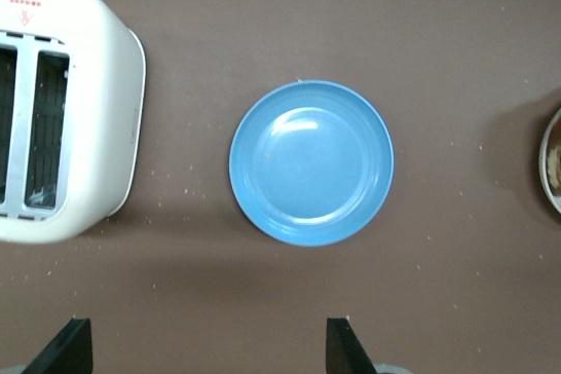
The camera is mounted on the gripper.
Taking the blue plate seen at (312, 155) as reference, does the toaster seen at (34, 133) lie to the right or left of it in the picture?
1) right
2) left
2
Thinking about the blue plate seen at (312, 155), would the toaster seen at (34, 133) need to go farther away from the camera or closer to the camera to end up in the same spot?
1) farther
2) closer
1
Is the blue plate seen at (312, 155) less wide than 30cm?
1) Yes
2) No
1
